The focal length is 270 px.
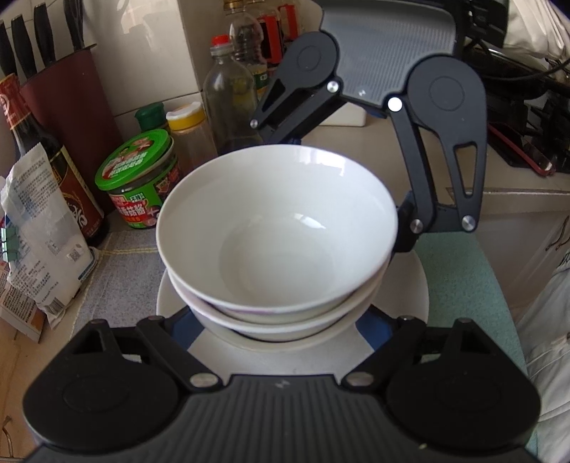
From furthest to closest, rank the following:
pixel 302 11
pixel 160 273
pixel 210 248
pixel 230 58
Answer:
pixel 302 11 → pixel 230 58 → pixel 160 273 → pixel 210 248

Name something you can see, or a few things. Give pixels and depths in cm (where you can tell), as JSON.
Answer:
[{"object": "green lid", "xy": [134, 158], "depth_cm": 24.9}, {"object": "dark sauce bottle", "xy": [53, 167]}, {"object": "grey cloth", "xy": [118, 270], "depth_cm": 24.6}, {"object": "white bag", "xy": [39, 232]}, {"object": "red cap", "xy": [221, 40], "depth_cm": 24.5}, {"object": "yellow cap", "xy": [185, 124], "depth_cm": 28.1}]

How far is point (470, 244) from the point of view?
0.217m

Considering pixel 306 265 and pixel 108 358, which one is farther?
pixel 306 265

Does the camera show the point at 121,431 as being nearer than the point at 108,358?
Yes

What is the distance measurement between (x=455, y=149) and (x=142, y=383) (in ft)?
0.485

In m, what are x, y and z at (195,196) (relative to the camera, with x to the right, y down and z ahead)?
(-0.046, -0.023, 0.136)

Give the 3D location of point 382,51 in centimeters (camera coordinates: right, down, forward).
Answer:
(5.3, -10.0, 10.8)

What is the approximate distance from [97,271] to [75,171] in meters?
0.119

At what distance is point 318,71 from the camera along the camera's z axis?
0.444 feet

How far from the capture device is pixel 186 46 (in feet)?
0.833

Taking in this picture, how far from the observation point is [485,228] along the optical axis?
0.269m

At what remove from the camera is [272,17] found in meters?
0.341

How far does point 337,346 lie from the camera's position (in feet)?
0.561

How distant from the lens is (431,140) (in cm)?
35.3

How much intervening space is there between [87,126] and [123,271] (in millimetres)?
195

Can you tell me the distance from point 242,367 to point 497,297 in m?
0.221

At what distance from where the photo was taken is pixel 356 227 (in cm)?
13.4
